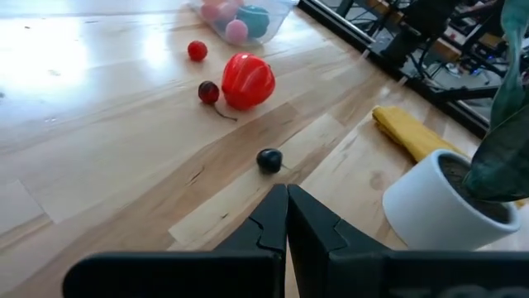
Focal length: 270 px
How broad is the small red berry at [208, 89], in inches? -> Close to 0.8 in.
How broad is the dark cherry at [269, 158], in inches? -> Close to 0.9 in.
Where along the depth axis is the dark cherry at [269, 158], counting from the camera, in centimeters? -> Somewhere near 24.8 cm.
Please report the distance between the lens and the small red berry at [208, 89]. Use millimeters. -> 281 mm from the camera.
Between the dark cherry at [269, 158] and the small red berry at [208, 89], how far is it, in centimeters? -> approx 10.1 cm
